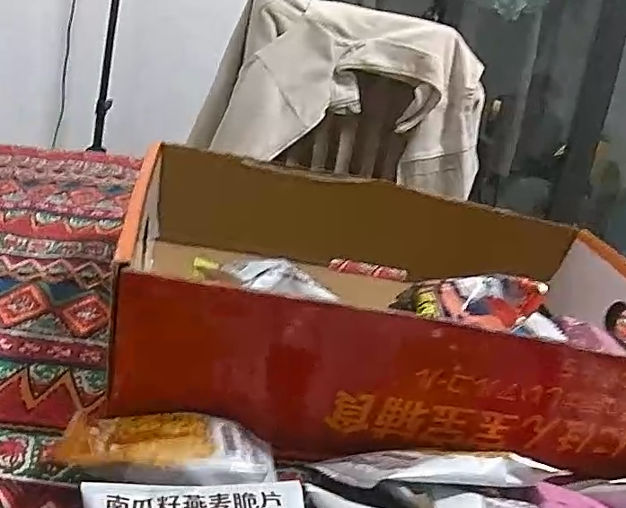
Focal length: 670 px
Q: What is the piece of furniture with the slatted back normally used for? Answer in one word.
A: Sitting
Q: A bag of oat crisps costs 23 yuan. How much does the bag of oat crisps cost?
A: The bag of oat crisps costs 23 yuan.
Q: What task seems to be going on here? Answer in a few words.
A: Sorting packets into a box
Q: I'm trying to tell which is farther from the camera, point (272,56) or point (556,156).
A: point (556,156)
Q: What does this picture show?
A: An open red cardboard box with some packets inside sits on a colorful patterned cloth, with more packets in front of it and a jacket draped over a chair behind.
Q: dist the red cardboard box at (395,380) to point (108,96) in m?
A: 1.63
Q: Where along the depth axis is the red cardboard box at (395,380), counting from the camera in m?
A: 0.25
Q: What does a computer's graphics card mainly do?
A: Renders images for the display
